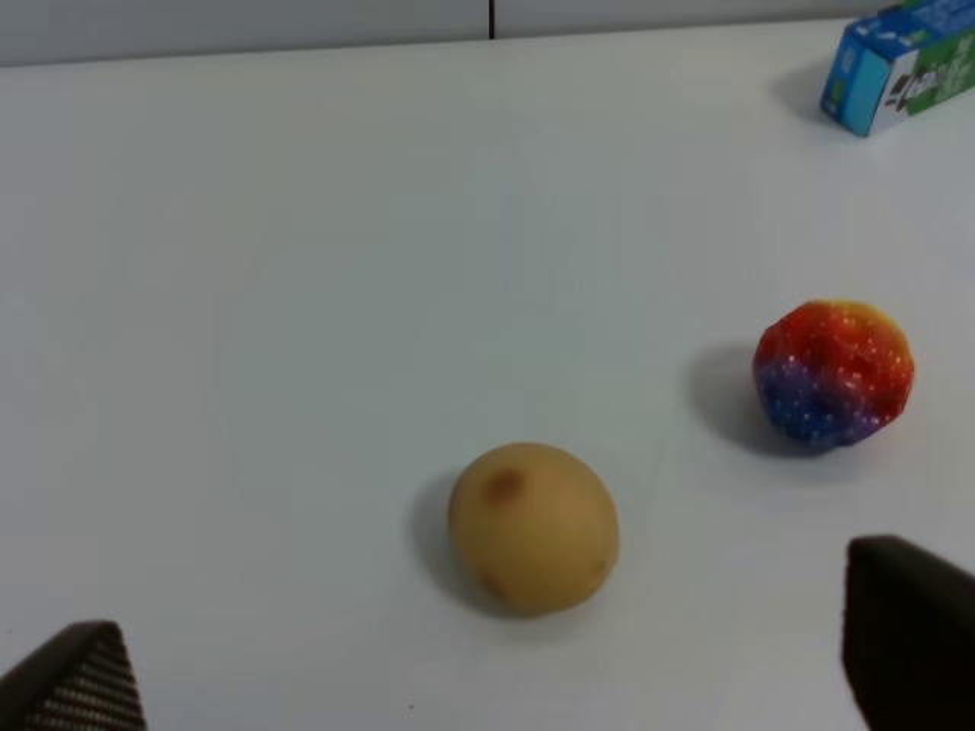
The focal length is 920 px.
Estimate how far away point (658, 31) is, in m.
0.698
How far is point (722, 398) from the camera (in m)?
0.475
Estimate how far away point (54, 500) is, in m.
0.437
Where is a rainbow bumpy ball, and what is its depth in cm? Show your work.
Location: (834, 364)
Opposite edges: (764, 406), (904, 336)
Apparent span = sqrt((904 - 764)**2 + (406 - 336)**2) = 157 px
Actual span ~ 7.0 cm
Distance from the camera = focal length * actual span / apparent span = 920 * 7.0 / 157 = 41.0 cm
